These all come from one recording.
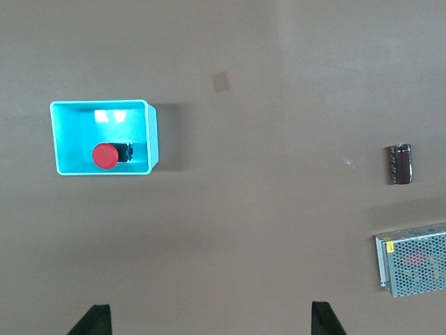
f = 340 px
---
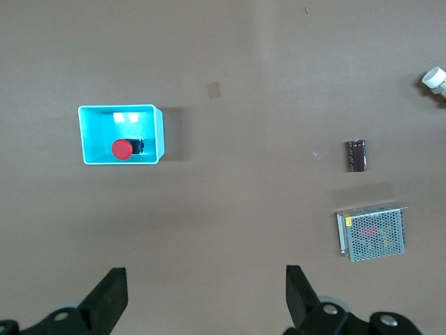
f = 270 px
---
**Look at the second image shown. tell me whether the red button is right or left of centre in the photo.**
Left.

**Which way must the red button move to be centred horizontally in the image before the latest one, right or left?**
Right.

